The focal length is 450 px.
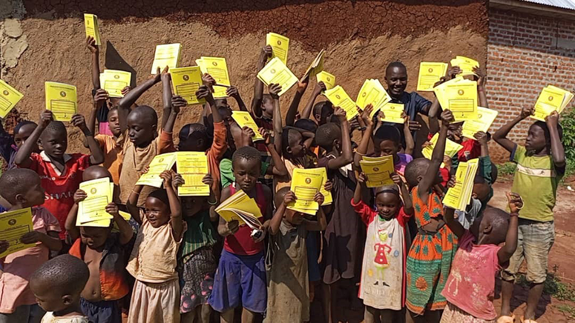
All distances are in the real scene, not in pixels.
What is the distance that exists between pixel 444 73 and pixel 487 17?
2096 mm

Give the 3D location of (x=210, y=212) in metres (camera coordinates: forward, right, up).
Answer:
(3.13, -0.53, -0.35)

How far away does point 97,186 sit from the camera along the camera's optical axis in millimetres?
2910

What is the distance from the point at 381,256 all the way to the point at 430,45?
3575 mm

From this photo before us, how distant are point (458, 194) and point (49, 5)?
4.48 meters

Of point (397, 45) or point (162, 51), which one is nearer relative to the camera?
point (162, 51)

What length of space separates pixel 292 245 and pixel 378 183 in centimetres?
75

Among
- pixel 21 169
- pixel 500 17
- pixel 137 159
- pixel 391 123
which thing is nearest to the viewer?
pixel 21 169

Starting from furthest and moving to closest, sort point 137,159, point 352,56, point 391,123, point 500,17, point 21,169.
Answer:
1. point 500,17
2. point 352,56
3. point 391,123
4. point 137,159
5. point 21,169

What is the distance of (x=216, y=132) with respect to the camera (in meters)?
3.52

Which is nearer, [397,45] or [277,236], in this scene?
[277,236]

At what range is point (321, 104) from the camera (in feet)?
15.8

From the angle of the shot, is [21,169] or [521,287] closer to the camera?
[21,169]

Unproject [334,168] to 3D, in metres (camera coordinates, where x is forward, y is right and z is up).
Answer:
(3.56, 0.37, -0.05)

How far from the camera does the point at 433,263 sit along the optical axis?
3.15m

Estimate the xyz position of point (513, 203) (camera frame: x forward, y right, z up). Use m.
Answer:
(2.72, 1.36, -0.25)

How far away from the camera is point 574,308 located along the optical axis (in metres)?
4.14

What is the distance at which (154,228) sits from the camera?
10.1 ft

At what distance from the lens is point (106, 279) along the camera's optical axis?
295 centimetres

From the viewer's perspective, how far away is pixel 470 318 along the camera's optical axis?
2.87 metres

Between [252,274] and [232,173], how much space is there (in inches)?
31.7

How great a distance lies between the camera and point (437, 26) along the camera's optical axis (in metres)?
5.83

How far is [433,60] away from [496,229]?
11.5 feet
